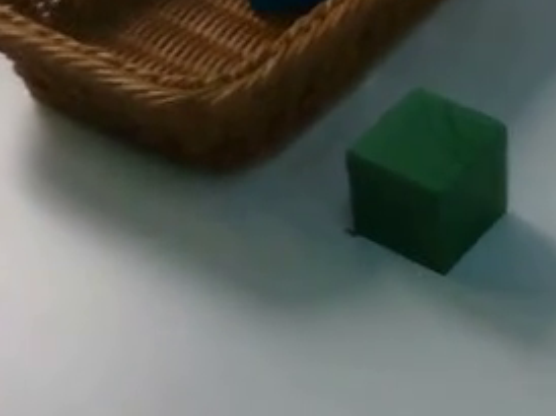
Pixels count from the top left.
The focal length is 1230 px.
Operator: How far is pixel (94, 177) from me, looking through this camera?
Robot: roughly 60.3 centimetres
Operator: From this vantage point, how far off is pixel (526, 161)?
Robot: roughly 57.4 centimetres
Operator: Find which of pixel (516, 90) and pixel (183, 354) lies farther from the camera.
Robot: pixel (516, 90)
